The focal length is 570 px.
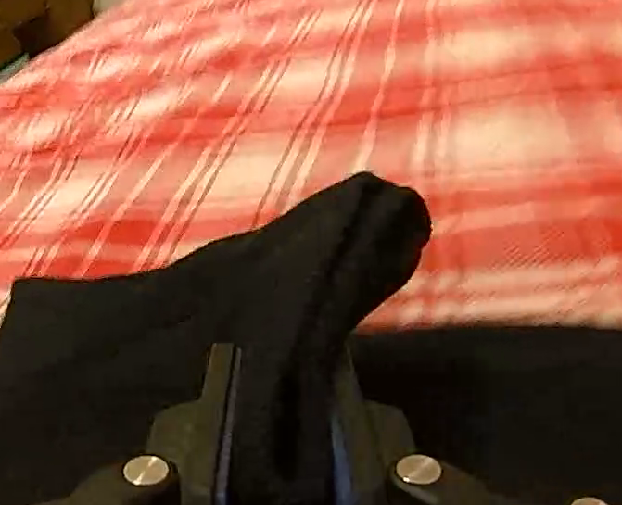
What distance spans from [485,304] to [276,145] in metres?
0.226

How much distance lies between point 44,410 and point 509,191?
10.07 inches

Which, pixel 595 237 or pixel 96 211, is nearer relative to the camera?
pixel 595 237

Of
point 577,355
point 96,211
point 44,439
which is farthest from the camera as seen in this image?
point 96,211

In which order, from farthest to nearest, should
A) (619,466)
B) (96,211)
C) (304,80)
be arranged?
(304,80), (96,211), (619,466)

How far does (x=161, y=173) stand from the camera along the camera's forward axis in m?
0.425

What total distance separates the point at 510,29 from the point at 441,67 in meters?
0.096

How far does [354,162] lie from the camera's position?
364 mm

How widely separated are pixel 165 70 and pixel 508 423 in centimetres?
59.9

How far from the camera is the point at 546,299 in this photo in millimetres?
228

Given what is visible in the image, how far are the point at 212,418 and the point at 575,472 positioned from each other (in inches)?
4.77

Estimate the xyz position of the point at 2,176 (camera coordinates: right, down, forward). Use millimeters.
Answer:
(-317, -75, 523)

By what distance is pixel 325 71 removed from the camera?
1.668 feet

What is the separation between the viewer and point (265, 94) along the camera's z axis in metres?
0.501

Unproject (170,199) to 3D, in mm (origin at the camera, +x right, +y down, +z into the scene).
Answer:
(-98, -36, 389)

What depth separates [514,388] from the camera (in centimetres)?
18.1

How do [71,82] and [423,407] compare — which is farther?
[71,82]

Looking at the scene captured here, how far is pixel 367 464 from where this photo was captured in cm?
8.2

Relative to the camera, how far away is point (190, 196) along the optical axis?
385 millimetres

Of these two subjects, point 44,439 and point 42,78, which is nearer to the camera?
point 44,439

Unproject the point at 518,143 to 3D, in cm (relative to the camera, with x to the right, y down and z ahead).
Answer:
(12.7, -6.4, 32.6)

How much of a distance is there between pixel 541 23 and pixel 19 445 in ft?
1.708

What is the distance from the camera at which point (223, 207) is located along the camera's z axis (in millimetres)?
365
